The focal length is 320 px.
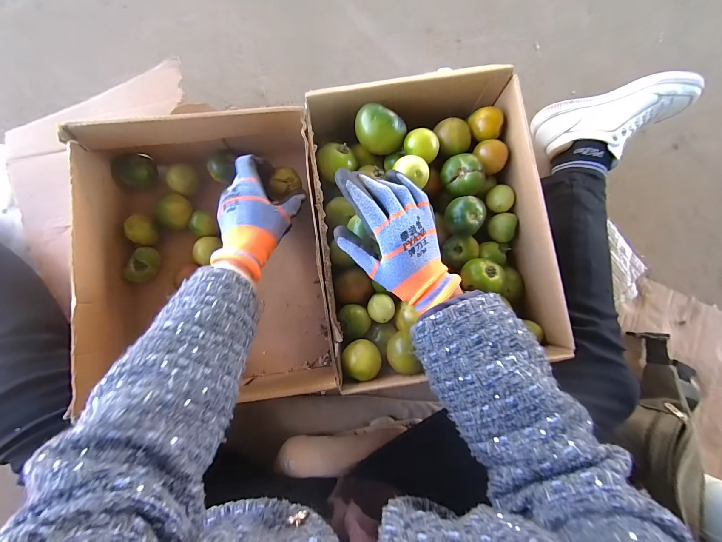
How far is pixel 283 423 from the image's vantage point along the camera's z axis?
1.604ft

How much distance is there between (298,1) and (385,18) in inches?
7.09

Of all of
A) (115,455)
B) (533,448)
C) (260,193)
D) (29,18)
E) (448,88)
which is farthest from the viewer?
(29,18)

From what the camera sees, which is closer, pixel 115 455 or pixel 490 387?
pixel 115 455

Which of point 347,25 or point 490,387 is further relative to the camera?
point 347,25

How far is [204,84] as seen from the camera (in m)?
0.601

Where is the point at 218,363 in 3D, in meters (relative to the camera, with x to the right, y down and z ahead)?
(-0.130, 0.084, 0.290)

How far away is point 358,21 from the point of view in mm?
645

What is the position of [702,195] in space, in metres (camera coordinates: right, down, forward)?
(0.680, -0.150, 0.633)

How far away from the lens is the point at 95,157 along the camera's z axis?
0.398 m

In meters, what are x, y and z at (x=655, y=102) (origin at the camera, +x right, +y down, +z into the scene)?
(0.443, -0.254, 0.478)

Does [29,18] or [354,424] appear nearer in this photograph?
[354,424]

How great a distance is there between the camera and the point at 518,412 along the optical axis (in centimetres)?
28.8

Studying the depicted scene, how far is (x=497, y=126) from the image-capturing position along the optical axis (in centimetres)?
41.4

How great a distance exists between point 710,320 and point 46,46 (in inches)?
53.51

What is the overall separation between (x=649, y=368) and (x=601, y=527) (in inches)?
18.43

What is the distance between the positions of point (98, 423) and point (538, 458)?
339mm

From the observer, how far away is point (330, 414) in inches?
19.90

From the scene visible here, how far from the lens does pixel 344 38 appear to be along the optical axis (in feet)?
2.083

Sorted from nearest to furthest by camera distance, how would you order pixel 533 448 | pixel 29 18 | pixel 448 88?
1. pixel 533 448
2. pixel 448 88
3. pixel 29 18

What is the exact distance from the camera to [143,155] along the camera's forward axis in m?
0.438

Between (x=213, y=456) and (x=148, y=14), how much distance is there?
81.6 centimetres

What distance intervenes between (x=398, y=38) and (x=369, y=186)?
0.511 meters
